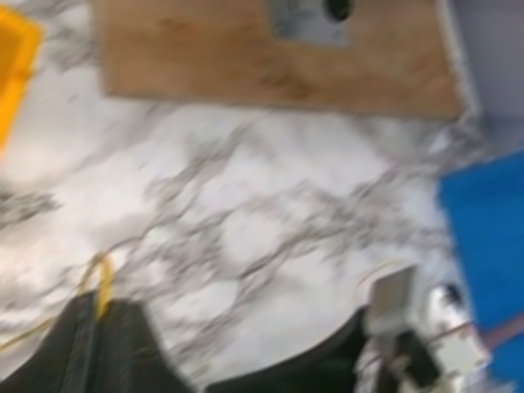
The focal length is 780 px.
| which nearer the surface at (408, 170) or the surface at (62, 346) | The surface at (62, 346). |
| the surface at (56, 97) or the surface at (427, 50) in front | The surface at (56, 97). |
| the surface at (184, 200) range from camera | 58.8 centimeters. |
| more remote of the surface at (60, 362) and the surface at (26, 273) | The surface at (26, 273). |
